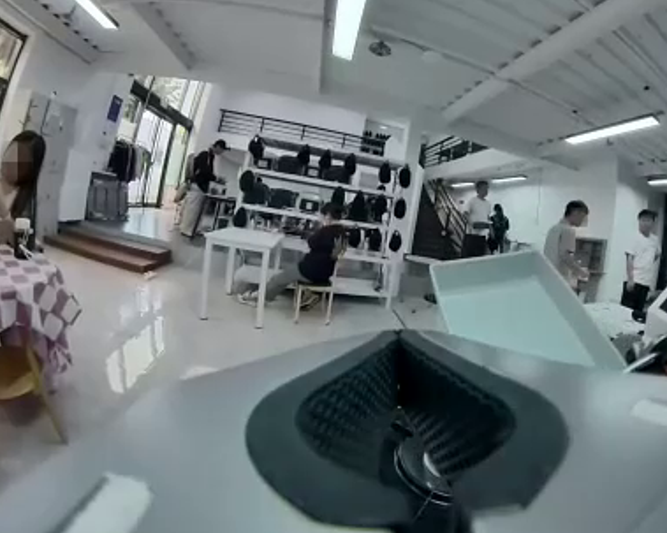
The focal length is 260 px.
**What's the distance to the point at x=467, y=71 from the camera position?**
215.5 cm

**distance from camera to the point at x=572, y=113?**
212.6 cm

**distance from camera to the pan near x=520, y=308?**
30.5 cm

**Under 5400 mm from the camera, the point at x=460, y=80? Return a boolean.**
True

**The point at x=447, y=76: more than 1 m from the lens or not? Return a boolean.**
True

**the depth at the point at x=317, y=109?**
680.3 cm

